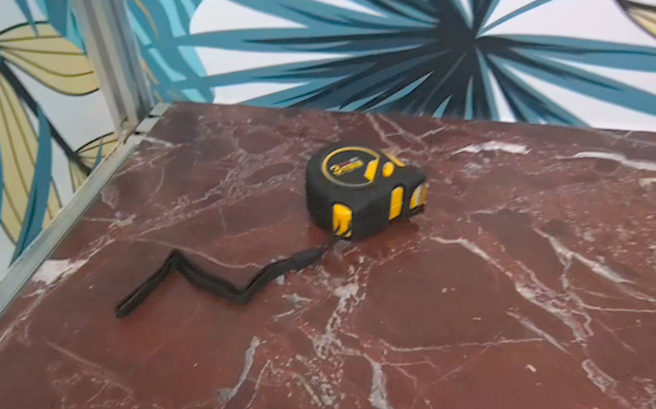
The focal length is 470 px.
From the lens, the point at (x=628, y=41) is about 39 centimetres away.
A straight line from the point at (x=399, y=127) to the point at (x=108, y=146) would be 29 centimetres long.
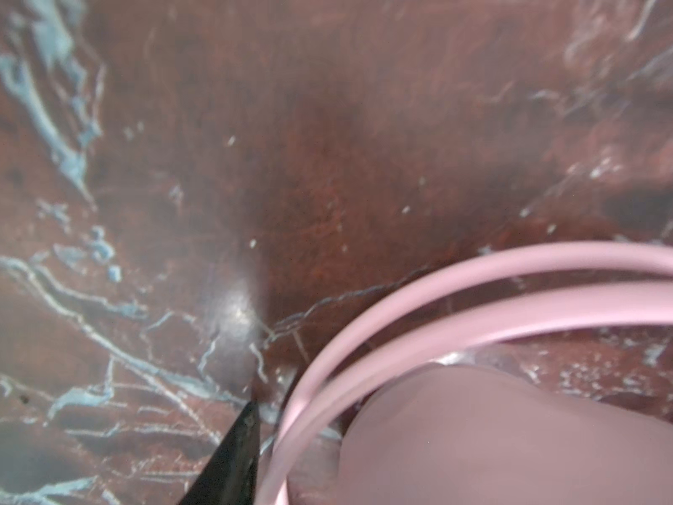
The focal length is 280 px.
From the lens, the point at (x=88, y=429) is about 10 centimetres away.
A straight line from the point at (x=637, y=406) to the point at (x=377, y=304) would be 10 centimetres long.
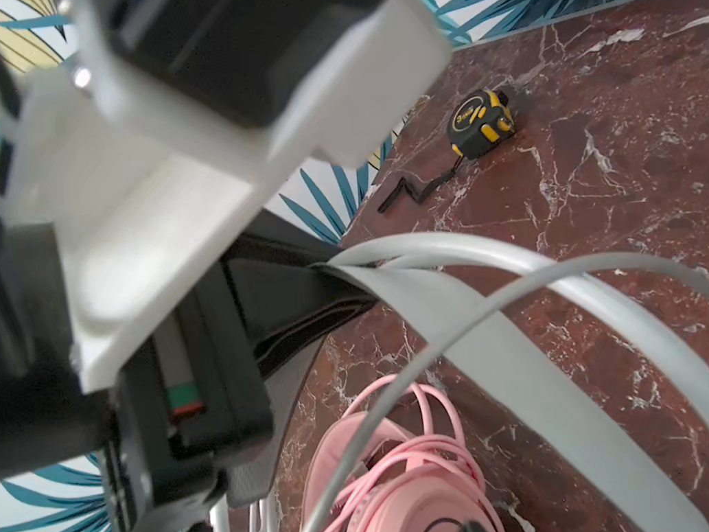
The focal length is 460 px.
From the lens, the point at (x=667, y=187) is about 33 centimetres away.
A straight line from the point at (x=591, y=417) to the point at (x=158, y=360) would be 11 centimetres long.
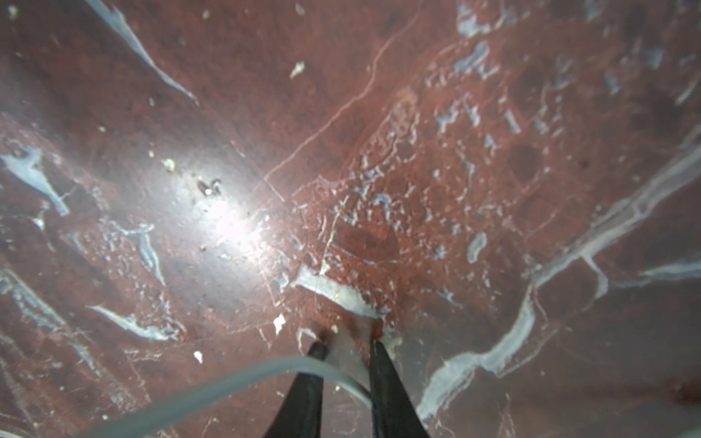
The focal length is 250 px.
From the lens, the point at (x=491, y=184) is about 8 centimetres away.
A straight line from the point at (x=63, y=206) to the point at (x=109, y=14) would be 6 centimetres long.
